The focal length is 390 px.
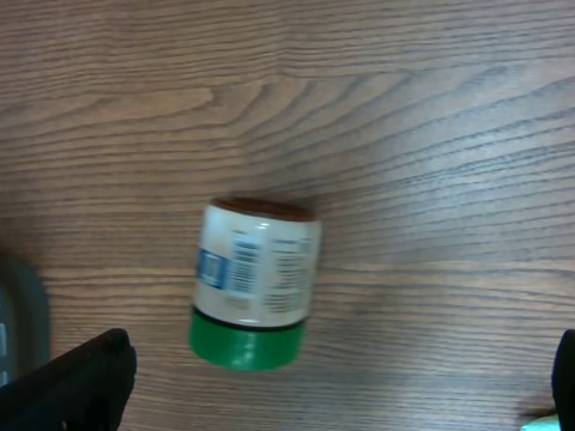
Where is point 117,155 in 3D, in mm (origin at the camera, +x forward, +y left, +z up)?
(287, 119, 43)

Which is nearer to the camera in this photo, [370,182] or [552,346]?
[552,346]

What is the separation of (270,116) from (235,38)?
0.057 metres

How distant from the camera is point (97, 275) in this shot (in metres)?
0.297

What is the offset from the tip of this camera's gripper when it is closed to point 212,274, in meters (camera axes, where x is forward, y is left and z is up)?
(0.106, 0.046, 0.004)

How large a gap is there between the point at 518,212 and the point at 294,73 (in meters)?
0.165

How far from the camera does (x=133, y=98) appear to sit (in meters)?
0.282

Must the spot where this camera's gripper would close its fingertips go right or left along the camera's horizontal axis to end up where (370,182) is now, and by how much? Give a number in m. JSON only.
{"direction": "right", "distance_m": 0.045}

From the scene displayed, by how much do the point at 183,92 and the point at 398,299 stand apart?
199 millimetres

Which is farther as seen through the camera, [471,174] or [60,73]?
[60,73]

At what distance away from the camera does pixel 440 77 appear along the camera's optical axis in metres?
0.230

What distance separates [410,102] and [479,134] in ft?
0.153

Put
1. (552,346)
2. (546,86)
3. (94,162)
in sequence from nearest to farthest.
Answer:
(552,346) < (546,86) < (94,162)

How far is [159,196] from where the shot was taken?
28.1cm

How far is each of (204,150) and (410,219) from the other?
0.145 metres

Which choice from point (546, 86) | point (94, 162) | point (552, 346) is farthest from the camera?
point (94, 162)

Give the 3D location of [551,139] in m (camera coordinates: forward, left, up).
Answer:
(0.216, -0.157, 0.045)

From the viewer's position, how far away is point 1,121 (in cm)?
30.9

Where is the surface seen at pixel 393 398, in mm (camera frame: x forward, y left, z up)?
(249, -70, -120)

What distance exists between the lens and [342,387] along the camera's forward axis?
0.257 m

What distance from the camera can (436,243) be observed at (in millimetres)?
236

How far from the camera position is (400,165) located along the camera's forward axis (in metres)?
0.239

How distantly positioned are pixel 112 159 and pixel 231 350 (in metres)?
0.170

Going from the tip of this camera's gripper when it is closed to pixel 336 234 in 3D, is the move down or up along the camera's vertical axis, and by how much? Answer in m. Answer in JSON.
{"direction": "up", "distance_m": 0.022}

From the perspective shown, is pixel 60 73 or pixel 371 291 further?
pixel 60 73

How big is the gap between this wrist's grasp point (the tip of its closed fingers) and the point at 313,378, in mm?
184

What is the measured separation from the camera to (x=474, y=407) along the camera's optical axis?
23.6 centimetres
